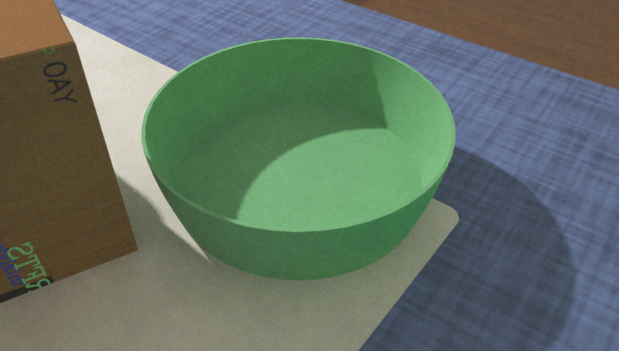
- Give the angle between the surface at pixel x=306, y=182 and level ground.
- 0°
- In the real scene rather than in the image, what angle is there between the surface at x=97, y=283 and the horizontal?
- 0°
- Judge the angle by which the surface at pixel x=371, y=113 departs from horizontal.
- 74°
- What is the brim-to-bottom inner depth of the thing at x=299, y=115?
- 3.9 centimetres
